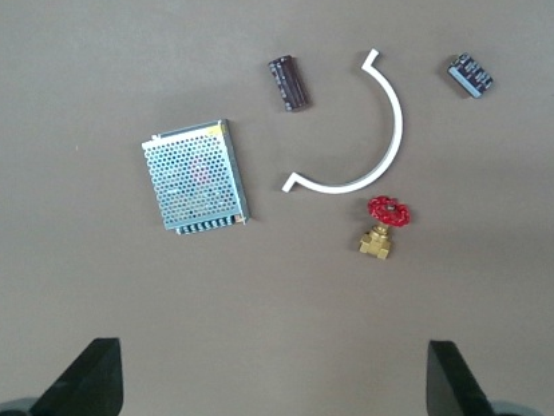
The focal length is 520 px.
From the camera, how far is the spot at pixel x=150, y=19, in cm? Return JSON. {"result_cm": 62.5}
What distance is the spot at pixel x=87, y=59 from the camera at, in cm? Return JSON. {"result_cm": 64.7}
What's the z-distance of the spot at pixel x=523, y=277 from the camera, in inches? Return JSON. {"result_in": 25.1}
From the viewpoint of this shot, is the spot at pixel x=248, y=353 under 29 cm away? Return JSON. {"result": false}
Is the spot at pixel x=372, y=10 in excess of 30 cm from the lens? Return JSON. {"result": true}
